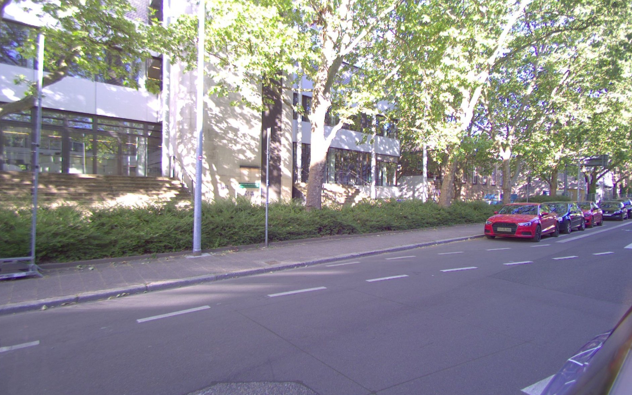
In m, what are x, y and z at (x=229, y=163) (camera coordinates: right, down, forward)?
(-4.51, -1.71, 17.27)

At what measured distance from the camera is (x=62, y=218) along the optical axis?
6.93 meters

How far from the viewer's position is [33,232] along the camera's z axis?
640 centimetres

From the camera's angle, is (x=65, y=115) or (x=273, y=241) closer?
(x=273, y=241)

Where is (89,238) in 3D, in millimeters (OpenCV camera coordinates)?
(-4765, 831, 6929)

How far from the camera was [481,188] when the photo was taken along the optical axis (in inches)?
2091

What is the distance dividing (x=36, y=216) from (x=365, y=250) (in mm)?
7706

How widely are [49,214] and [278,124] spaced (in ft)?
42.8

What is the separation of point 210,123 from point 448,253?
12.6 metres

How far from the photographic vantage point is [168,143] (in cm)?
1622

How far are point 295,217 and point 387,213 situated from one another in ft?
15.3

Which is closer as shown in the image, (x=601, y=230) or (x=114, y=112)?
(x=601, y=230)

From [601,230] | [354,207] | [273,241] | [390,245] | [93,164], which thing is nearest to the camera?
[273,241]

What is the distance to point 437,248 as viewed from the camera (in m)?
10.3

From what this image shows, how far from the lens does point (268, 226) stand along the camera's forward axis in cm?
946

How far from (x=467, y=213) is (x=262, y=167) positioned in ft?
37.0

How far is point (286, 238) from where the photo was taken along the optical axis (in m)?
9.97

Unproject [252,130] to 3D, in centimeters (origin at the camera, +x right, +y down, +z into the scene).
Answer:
(-346, -351, 1809)

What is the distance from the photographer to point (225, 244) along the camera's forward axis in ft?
28.7

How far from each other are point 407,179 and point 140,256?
4083 cm

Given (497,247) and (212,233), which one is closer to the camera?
(212,233)

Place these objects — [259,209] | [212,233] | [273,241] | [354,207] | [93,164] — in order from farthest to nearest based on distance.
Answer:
[93,164]
[354,207]
[259,209]
[273,241]
[212,233]

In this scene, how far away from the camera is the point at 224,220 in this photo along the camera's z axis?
908cm
